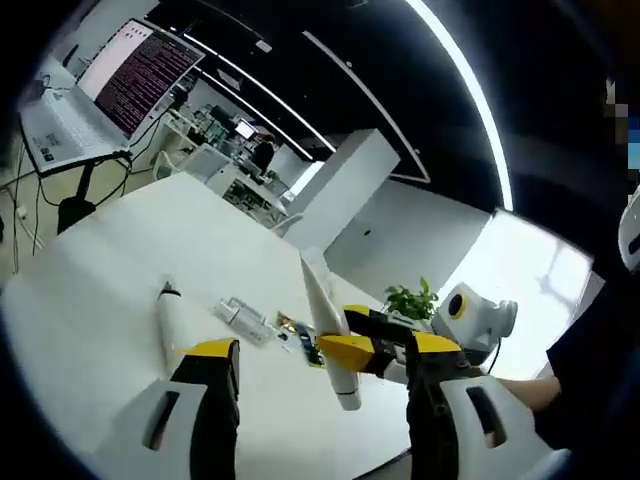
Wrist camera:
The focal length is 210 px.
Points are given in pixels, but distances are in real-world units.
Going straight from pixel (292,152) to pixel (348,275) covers 324 cm.
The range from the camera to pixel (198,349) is 8 cm.
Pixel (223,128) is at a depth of 452 cm.
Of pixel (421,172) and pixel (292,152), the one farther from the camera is pixel (292,152).
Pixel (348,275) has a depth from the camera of 379 cm.
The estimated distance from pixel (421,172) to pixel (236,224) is 373 cm.
